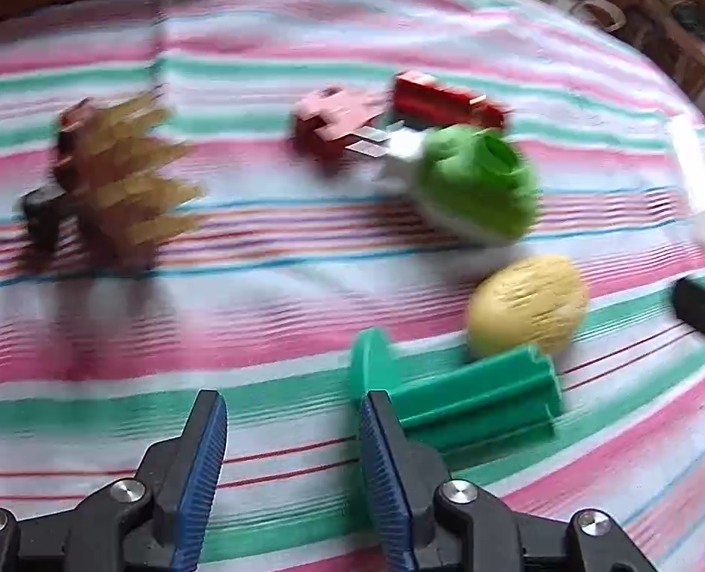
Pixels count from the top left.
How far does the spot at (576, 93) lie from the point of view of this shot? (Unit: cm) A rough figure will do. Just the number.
35

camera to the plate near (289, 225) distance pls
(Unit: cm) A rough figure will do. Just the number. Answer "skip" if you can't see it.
skip

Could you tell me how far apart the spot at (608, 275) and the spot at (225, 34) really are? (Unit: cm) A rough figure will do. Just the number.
27

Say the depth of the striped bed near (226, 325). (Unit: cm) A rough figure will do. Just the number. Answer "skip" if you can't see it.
16

